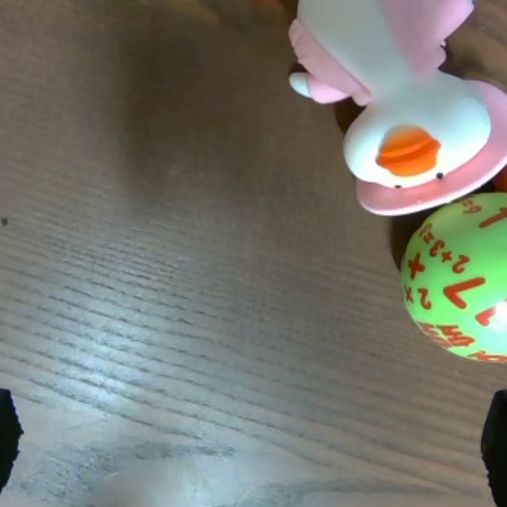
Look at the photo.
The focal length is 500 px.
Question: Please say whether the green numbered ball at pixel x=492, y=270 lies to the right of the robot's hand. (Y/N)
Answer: Y.

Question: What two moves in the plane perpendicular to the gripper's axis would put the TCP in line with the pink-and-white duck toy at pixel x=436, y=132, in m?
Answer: Right by 0.067 metres, then up by 0.032 metres.

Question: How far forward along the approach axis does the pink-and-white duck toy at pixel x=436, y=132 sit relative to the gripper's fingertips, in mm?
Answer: ~96 millimetres.

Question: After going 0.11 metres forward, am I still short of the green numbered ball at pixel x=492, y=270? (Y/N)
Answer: N.

